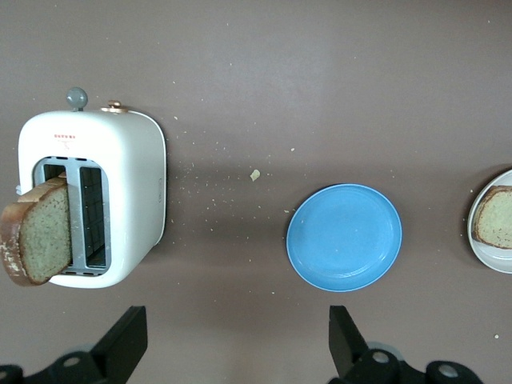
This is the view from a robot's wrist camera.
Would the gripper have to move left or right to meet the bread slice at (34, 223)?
Left
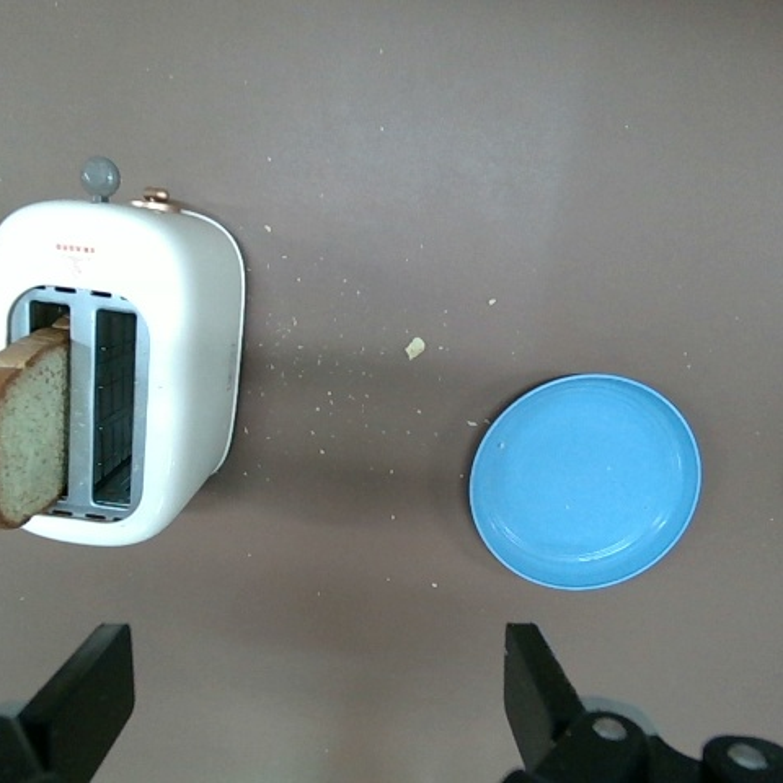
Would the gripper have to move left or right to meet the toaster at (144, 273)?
Left
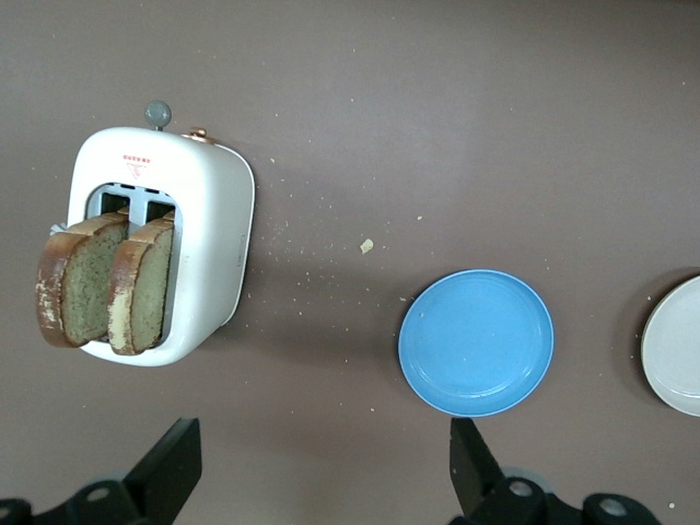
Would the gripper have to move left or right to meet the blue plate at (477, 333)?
Right
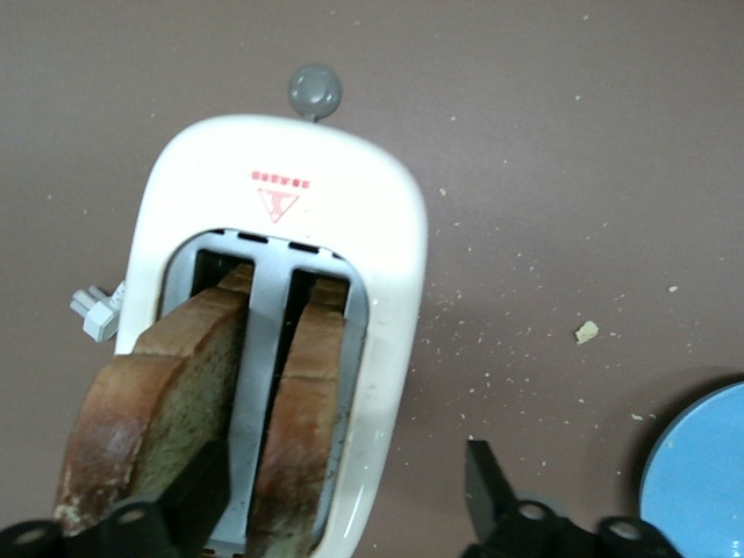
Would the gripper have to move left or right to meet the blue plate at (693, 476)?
Right
